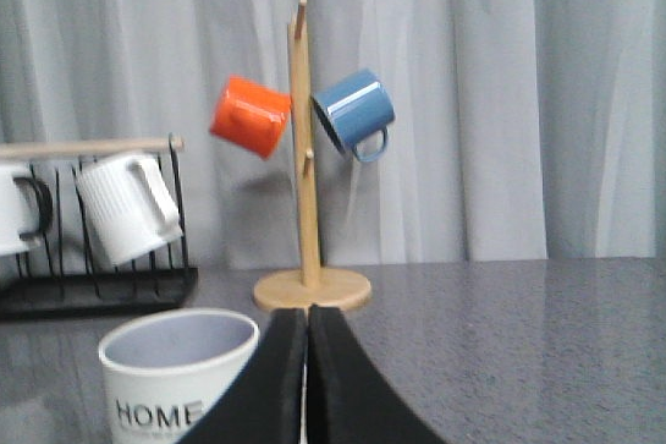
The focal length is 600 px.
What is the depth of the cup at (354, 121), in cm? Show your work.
Real size ≈ 7.2 cm
Opposite edges: (329, 134), (391, 103)
Size in pixels = √((391 − 329)² + (134 − 103)²) = 69 px
Depth = focal length × real size / size in pixels = 600 × 7.2 / 69 = 62.6 cm
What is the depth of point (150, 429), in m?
0.29
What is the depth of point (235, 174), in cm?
78.3
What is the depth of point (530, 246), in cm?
74.7
